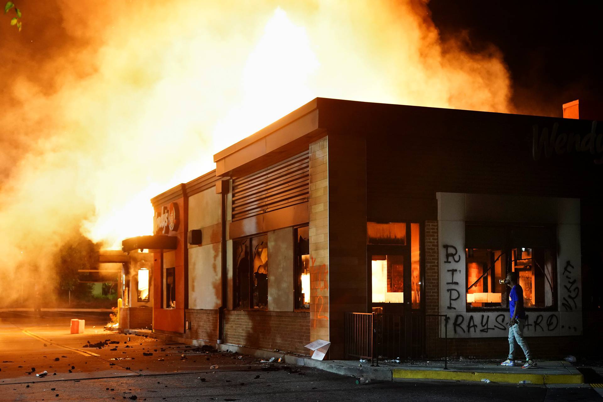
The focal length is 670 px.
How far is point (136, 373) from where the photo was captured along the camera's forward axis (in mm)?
13211

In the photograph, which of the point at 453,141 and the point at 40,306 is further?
the point at 40,306

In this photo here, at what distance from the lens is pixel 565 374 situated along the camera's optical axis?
11.7 meters

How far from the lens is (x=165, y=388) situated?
11.2 metres

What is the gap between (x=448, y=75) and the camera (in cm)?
2389

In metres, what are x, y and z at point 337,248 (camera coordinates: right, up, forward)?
(0.77, -1.01, 14.38)

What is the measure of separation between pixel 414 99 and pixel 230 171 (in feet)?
24.7

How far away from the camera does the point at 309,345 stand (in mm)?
14461

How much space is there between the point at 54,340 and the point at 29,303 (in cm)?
5348

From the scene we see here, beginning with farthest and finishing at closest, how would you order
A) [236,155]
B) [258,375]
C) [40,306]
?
1. [40,306]
2. [236,155]
3. [258,375]

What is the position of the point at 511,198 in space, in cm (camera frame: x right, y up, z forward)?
(493, 7, 1570)

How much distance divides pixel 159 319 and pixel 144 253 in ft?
21.4

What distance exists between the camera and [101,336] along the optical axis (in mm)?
26969

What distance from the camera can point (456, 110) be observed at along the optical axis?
603 inches

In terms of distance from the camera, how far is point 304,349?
1536 cm

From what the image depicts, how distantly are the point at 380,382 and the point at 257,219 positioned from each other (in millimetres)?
7565

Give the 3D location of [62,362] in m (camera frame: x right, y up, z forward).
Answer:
(-5.55, -3.77, 15.57)

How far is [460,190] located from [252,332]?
6.96 metres

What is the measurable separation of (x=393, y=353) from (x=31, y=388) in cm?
705

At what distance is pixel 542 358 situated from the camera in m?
15.2

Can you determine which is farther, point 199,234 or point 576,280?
point 199,234

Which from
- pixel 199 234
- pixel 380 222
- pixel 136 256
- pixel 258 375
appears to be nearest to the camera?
pixel 258 375

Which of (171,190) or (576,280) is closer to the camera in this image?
(576,280)
